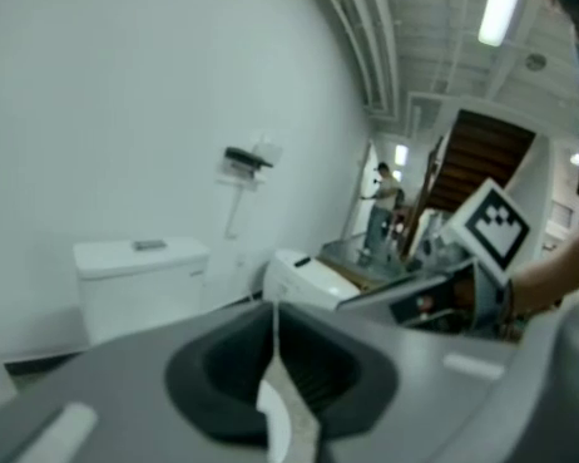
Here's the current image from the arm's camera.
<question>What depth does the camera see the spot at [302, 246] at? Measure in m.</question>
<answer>About 2.055 m.</answer>
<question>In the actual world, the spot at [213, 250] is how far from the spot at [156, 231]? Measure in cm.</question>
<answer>About 35.8 cm.</answer>
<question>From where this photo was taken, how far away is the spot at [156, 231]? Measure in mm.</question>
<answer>About 679 mm.</answer>
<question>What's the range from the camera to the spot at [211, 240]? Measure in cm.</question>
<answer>About 95.5 cm.</answer>
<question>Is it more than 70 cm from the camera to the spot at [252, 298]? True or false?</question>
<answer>True.</answer>
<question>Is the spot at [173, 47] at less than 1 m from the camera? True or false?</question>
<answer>True.</answer>
